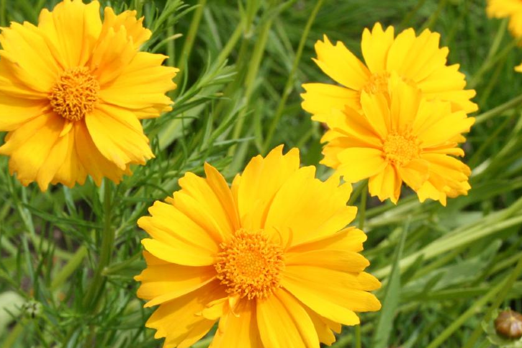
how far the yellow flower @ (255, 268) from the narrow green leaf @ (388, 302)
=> Estimated: 0.086 m.
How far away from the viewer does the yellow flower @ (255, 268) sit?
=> 0.231 m or so.
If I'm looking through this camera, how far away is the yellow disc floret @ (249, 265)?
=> It's about 0.231 m away.
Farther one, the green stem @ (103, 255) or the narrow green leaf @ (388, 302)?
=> The narrow green leaf lies farther out.
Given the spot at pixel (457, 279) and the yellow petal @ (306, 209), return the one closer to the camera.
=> It looks like the yellow petal @ (306, 209) is nearer.
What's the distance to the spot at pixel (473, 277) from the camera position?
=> The spot at pixel (473, 277) sits about 0.375 m away.
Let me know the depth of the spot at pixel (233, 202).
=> The spot at pixel (233, 202) sits about 0.232 m away.
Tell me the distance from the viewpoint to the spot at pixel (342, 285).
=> The camera is 0.233 m from the spot at pixel (342, 285).
